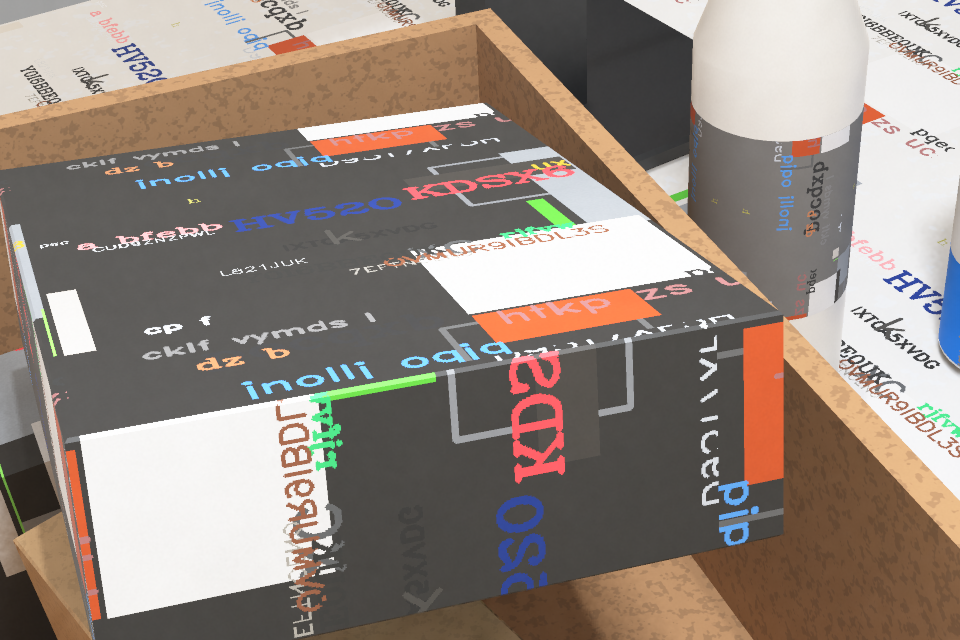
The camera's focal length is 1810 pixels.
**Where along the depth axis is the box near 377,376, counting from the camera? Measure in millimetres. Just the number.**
384

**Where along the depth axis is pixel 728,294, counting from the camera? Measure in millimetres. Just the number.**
417

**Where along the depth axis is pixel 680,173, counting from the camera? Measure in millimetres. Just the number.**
820

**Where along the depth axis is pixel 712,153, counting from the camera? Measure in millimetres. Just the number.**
627

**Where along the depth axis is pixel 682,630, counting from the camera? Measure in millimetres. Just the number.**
583

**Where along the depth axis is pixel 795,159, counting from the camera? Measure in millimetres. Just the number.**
615

